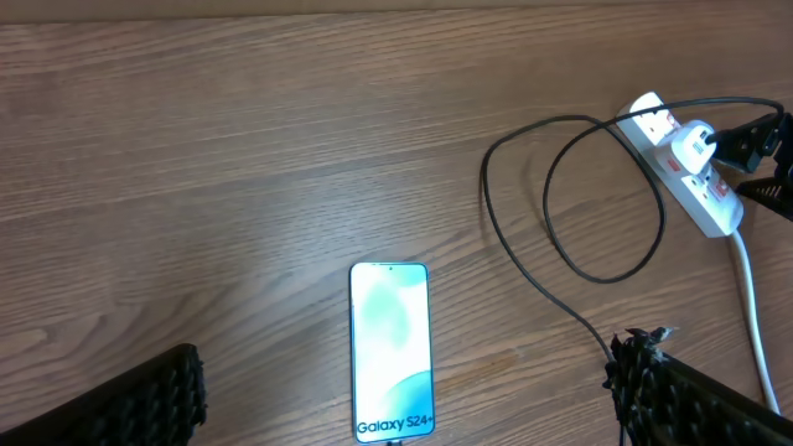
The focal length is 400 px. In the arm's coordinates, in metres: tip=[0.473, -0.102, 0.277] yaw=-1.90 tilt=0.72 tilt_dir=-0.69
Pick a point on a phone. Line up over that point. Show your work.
Phone: pixel (393, 347)
Spot straight below the gripper: (300, 322)
Gap right in the image ≈ 0.085 m
Gap up in the image ≈ -0.022 m
Image right, in the arm's axes = (cos(yaw), sin(yaw)) = (cos(-1.90), sin(-1.90)) = (-0.323, -0.946)
Image up, in the arm's axes = (-sin(yaw), cos(yaw)) = (0.946, -0.323)
Move = gap right × image right + gap up × image up = 0.085 × (-0.323, -0.946) + (-0.022) × (0.946, -0.323) = (-0.048, -0.073) m
New position = tip + move = (0.473, -0.102) + (-0.048, -0.073) = (0.425, -0.175) m
Length of the move = √((-0.048)² + (-0.073)²) = 0.087 m
Already lined up (within 0.02 m)? 0.087 ≥ 0.02, so no
